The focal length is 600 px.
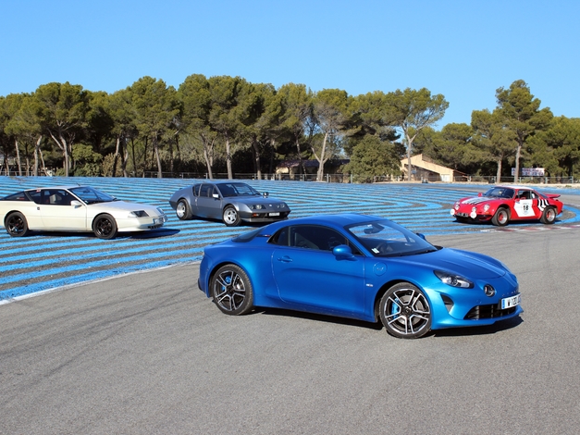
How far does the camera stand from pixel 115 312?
7.69 meters

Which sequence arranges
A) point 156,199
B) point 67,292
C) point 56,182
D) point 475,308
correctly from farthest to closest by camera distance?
point 56,182 → point 156,199 → point 67,292 → point 475,308

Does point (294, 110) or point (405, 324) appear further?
point (294, 110)

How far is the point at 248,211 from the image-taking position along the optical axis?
56.6ft

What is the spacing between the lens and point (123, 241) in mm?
14616

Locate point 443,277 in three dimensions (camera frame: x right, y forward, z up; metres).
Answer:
(1.53, 6.04, -0.59)

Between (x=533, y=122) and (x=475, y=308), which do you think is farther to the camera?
(x=533, y=122)

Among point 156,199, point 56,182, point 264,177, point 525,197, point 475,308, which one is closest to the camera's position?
point 475,308

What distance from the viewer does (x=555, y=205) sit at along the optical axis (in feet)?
68.1

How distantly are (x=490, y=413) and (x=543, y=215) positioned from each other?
1791 centimetres

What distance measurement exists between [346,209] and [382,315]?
18.0 metres

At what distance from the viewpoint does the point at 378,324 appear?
6.67m

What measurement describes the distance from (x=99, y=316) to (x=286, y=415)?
13.0 ft

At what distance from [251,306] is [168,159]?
72.4 meters

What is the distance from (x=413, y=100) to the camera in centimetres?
7143

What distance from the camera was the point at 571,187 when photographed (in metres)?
55.9

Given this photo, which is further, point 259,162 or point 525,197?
point 259,162

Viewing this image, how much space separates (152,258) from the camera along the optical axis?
12193 mm

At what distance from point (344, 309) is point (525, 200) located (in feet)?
51.8

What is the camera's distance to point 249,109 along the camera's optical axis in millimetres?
60860

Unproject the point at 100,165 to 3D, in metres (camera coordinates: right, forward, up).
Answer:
(-20.28, 64.44, 5.59)

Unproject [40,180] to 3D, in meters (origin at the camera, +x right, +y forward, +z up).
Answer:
(-15.21, 36.66, 2.23)

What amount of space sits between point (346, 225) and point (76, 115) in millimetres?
55757
